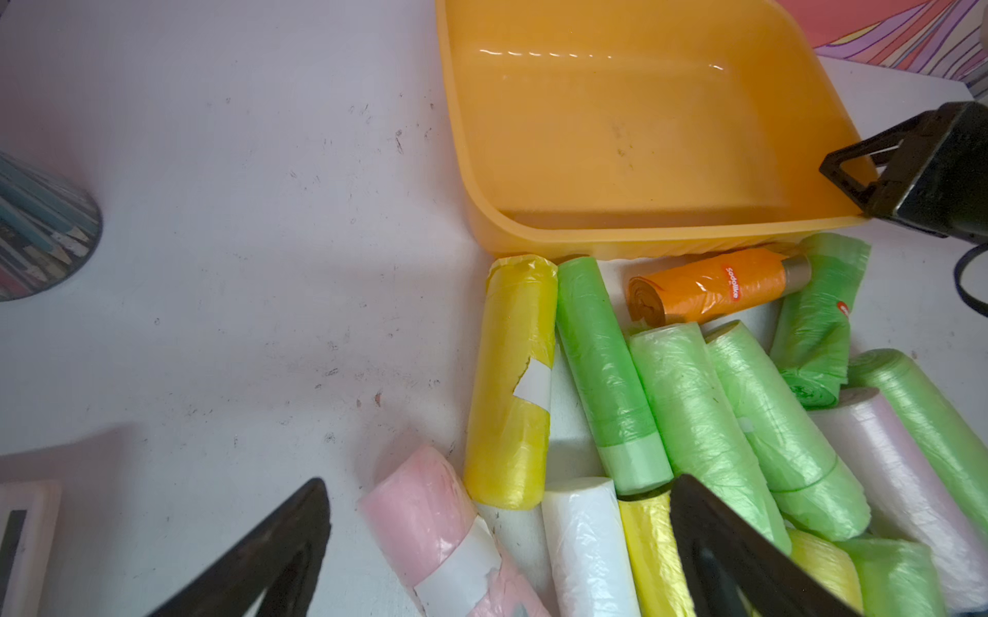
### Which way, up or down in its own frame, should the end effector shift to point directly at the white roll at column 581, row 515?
down

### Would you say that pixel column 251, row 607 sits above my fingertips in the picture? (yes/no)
no

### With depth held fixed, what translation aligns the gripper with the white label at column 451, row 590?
2.2 cm left; 10.3 cm down

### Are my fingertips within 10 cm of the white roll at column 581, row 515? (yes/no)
no

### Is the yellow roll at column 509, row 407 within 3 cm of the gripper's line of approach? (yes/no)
no

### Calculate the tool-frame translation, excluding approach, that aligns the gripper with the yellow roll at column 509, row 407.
0.8 cm right; 5.3 cm down

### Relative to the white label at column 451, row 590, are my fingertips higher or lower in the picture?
higher

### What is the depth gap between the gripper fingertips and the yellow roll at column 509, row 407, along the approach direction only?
around 9.1 cm

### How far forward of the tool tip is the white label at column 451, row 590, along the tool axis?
around 2.8 cm

